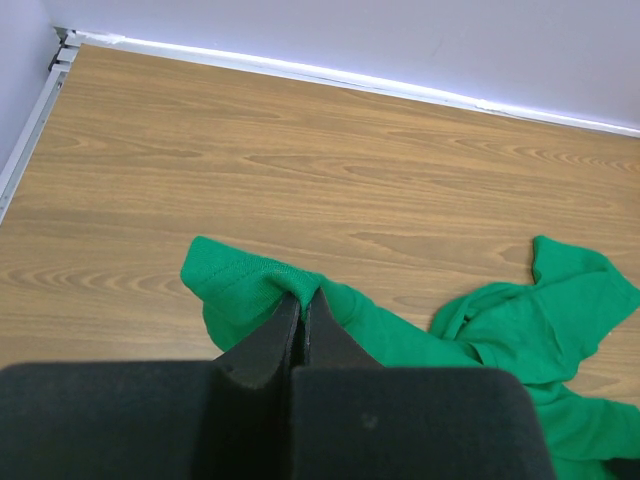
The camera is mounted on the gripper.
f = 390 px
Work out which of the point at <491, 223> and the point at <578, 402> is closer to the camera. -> the point at <578, 402>
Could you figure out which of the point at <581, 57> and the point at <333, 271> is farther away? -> the point at <581, 57>
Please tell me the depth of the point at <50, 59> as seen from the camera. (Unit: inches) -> ~20.0in
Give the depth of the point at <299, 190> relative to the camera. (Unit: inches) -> ~18.3in
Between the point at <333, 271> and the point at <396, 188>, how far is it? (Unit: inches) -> ~5.7in
